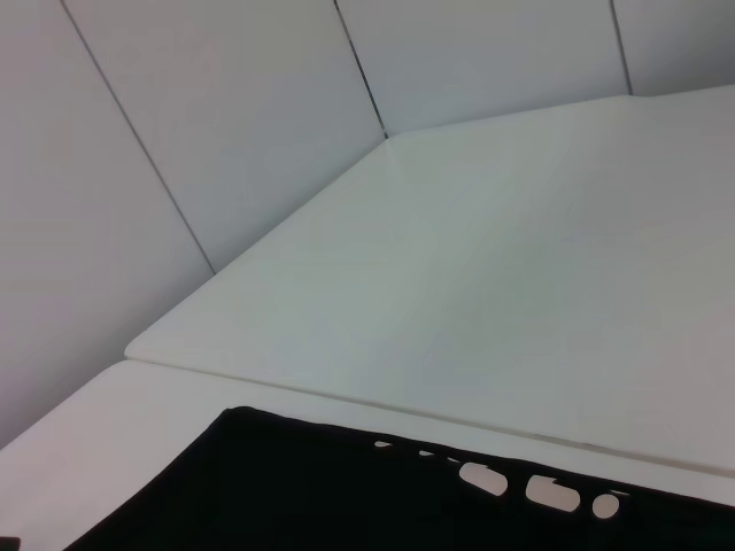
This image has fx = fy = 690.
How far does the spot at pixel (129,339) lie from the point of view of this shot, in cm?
Approximately 87.9 cm
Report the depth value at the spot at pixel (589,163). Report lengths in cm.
Approximately 76.9 cm
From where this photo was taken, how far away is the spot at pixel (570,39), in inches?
Approximately 35.4 in
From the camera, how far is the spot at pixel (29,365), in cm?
Approximately 80.1 cm
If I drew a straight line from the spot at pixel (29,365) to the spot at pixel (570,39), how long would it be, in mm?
Approximately 767 mm
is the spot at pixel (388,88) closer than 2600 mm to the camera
Yes
